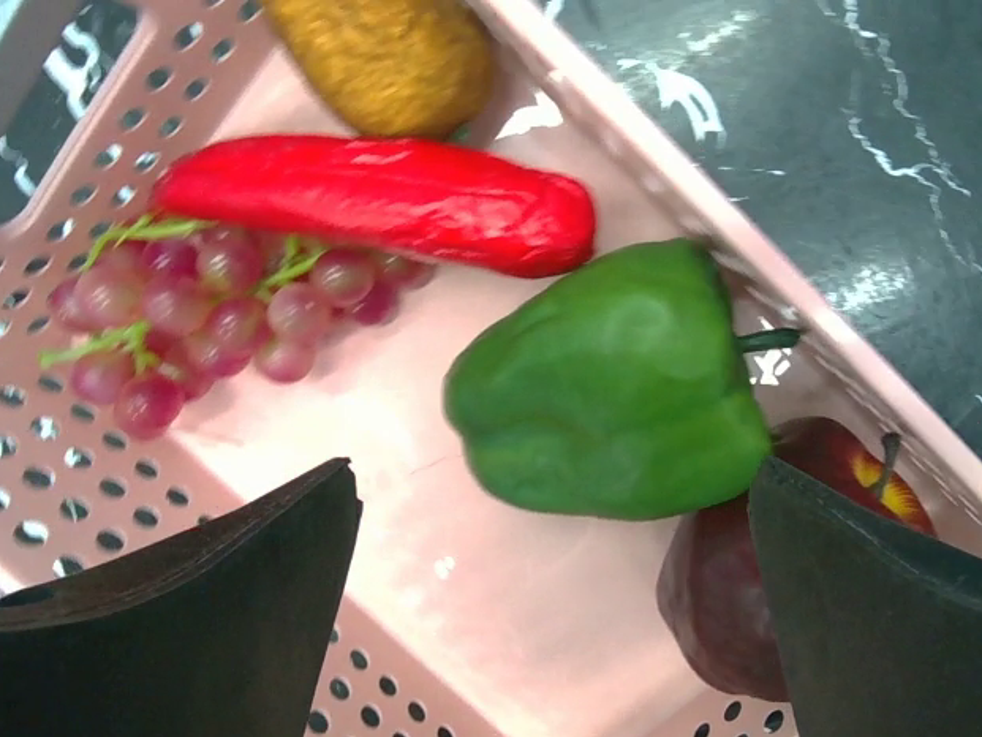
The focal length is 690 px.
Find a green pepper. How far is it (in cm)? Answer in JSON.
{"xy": [600, 404], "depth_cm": 17.1}
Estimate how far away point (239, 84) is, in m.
0.220
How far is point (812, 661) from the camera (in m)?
0.112
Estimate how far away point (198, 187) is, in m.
0.187
